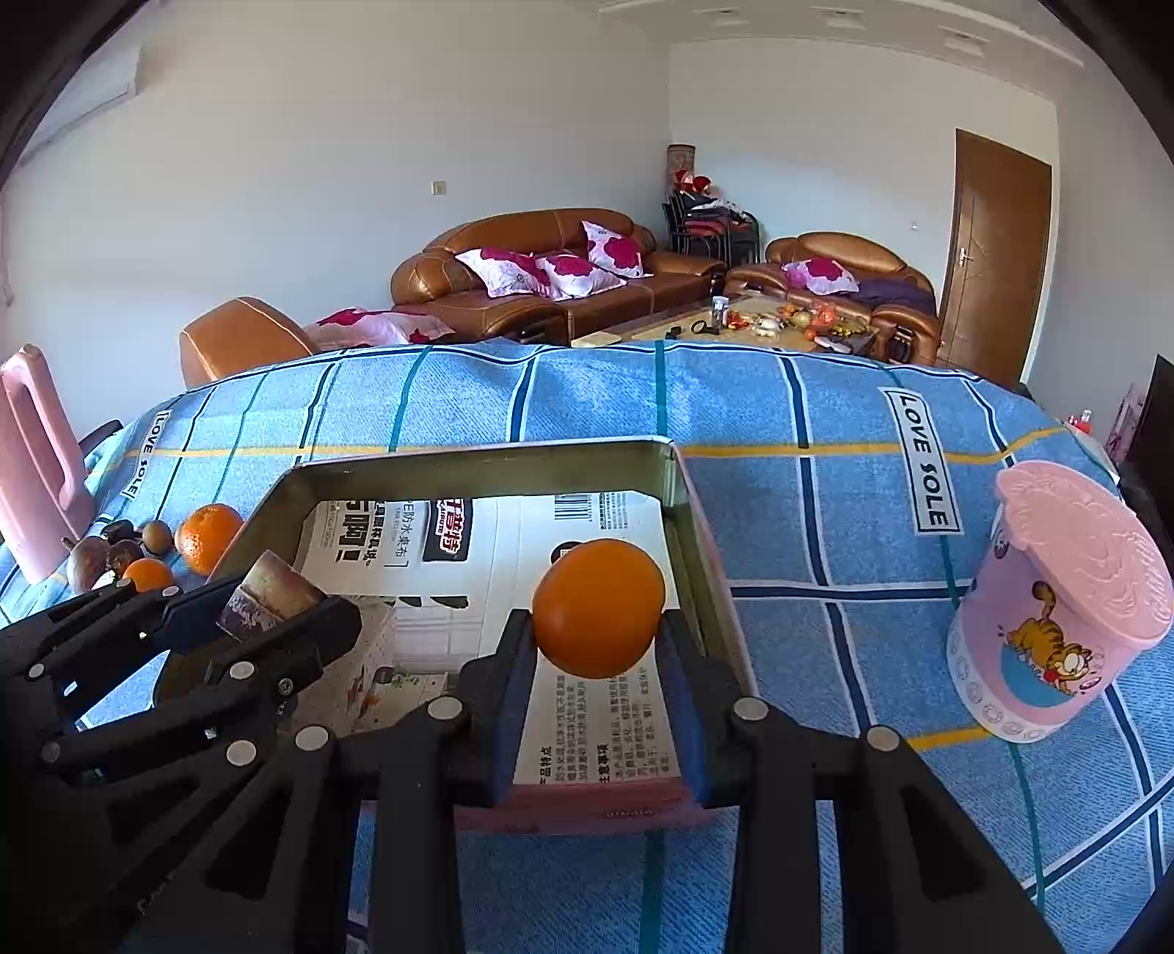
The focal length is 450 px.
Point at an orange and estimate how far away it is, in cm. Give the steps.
Position in the image: (598, 607)
Opposite edges: (560, 669), (636, 546)
Apparent size = √((636 − 560)² + (669 − 546)²) = 145 px
True size ≈ 3.8 cm
Distance from the camera = focal length × true size ÷ apparent size = 450 × 3.8 ÷ 145 = 11.8 cm
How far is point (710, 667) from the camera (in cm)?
9.3
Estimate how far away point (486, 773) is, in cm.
6.6
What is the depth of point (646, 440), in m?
0.201
